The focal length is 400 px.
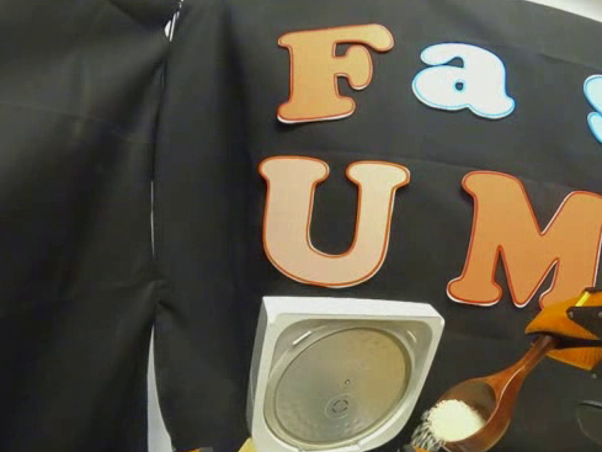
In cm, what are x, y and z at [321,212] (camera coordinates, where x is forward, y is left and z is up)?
(88.1, -4.6, 3.5)

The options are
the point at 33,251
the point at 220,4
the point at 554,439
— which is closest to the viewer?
the point at 33,251

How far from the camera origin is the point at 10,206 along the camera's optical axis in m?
0.554

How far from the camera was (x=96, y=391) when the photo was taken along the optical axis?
0.704 m

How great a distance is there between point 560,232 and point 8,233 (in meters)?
1.083

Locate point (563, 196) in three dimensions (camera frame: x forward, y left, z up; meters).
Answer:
(0.737, -0.575, 0.103)

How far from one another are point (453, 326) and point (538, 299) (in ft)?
0.675

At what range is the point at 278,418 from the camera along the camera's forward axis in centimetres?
41.6

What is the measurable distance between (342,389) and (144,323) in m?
0.637

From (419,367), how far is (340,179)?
531 mm

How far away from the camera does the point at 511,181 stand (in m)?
0.771

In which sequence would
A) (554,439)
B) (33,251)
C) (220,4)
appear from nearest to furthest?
(33,251)
(554,439)
(220,4)

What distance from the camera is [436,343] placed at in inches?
18.14

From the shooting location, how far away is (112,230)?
0.829 metres

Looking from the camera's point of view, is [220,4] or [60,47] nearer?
[60,47]

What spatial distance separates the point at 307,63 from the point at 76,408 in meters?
1.053

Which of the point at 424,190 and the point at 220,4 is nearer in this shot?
the point at 424,190

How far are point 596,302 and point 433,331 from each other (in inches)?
9.90

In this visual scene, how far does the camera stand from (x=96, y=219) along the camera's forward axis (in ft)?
2.565

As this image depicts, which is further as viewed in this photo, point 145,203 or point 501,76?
point 145,203

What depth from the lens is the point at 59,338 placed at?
0.645m

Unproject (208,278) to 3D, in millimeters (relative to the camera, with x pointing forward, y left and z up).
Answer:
(951, 230, -144)

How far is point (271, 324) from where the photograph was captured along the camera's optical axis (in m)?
0.387
